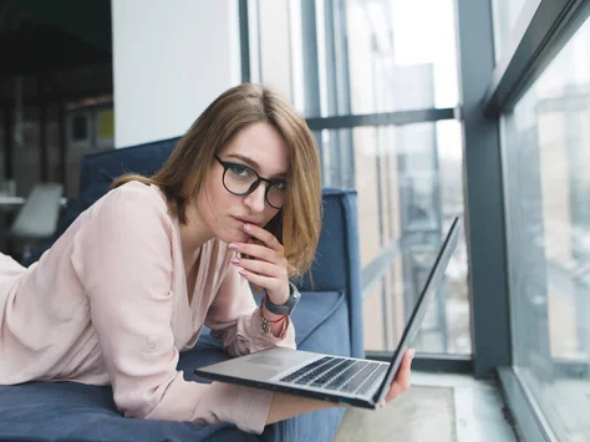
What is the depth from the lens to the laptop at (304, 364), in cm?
72.4
